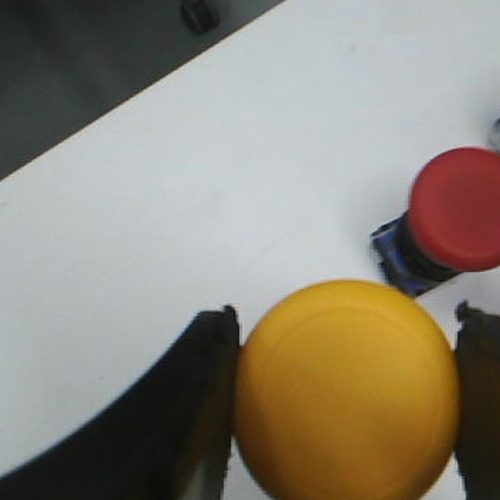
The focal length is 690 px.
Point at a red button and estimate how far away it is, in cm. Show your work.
Location: (470, 200)
Edges: (470, 148), (470, 271)
Span in pixels = 271 - 148 = 123 px
Actual span ≈ 3.7 cm
Depth = focal length · actual span / span in pixels = 690 · 3.7 / 123 = 20.8 cm
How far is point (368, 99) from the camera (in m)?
0.294
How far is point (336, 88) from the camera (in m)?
0.294
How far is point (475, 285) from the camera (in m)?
0.277
